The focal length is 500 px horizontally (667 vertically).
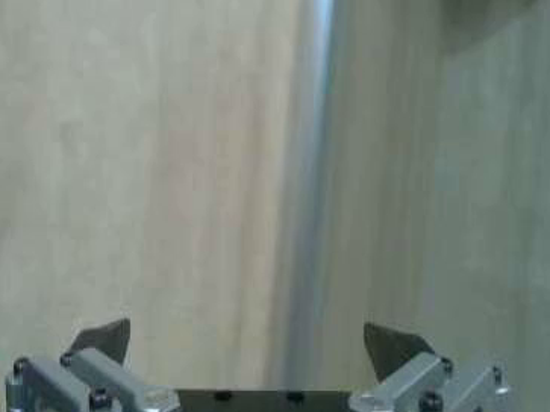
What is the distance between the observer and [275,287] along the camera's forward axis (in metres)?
0.73

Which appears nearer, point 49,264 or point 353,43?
point 49,264

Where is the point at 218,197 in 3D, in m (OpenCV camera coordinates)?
(-0.070, -0.008, 0.615)

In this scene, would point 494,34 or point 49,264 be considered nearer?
point 49,264

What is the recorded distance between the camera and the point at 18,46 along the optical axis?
0.39 m

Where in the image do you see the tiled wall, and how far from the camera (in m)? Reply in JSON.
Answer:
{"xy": [67, 106], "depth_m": 0.433}

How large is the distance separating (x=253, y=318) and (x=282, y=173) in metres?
0.16

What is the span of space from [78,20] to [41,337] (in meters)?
0.22

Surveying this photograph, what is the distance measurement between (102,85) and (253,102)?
9.41 inches

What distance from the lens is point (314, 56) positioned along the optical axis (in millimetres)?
703

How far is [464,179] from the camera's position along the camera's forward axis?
848 millimetres

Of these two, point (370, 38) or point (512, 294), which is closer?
point (370, 38)

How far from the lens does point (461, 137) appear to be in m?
0.83

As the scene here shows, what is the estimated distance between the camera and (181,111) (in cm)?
55.1

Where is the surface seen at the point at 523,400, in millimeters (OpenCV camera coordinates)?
(620, 364, 1336)

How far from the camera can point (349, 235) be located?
69.2cm

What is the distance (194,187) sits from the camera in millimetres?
580

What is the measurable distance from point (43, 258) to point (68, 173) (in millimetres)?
62
